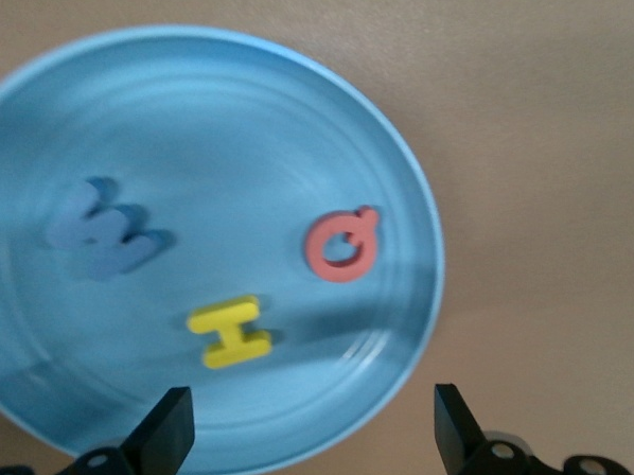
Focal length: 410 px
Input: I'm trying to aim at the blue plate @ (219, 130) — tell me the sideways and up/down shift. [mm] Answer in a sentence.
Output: Shift 38 mm left and 103 mm up.
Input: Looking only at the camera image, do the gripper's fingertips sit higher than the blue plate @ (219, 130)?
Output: No.
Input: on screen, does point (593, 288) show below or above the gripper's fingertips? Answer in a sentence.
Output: Point (593, 288) appears above the gripper's fingertips in the shot.
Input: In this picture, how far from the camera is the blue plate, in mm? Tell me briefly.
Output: Looks like 165 mm.
